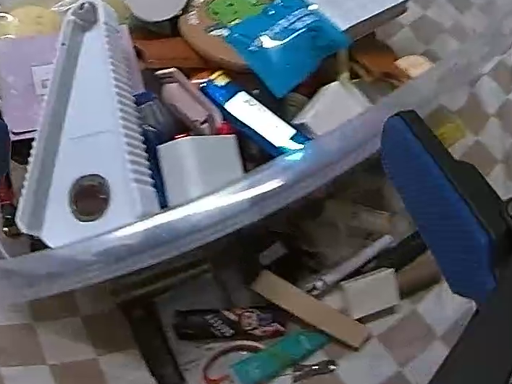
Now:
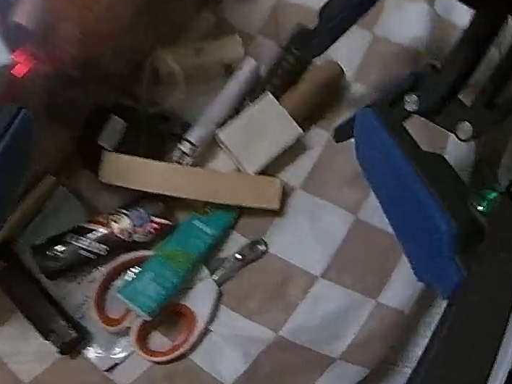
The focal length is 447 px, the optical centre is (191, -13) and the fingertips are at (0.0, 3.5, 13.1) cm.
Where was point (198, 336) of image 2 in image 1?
out of view
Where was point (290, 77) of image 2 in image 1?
[407, 258]
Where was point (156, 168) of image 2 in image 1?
[291, 291]
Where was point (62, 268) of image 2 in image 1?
[191, 333]
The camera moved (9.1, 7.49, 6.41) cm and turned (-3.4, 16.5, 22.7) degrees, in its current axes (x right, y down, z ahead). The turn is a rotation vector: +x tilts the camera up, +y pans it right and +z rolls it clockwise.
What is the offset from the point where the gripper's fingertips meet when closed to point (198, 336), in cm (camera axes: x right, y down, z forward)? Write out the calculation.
Match in image 1: out of view, so can't triangulate
Estimated depth ≈ 17.7 cm
Right of the camera ≈ 0.4 cm
Down from the camera ≈ 17.9 cm
Offset = (right, down, depth) − fingertips = (0.4, 17.9, 17.7) − (0.0, 3.5, 13.1) = (0.4, 14.4, 4.6) cm
Between the fingers? no
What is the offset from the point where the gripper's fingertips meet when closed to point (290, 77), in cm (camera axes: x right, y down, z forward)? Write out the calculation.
Match in image 1: (407, 258)
Lens distortion: too large to triangulate
Estimated depth ≈ 27.0 cm
Right of the camera ≈ 6.2 cm
Down from the camera ≈ 5.7 cm
Offset = (right, down, depth) − fingertips = (6.2, 5.7, 27.0) − (0.0, 3.5, 13.1) = (6.2, 2.2, 13.9) cm
Between the fingers? no
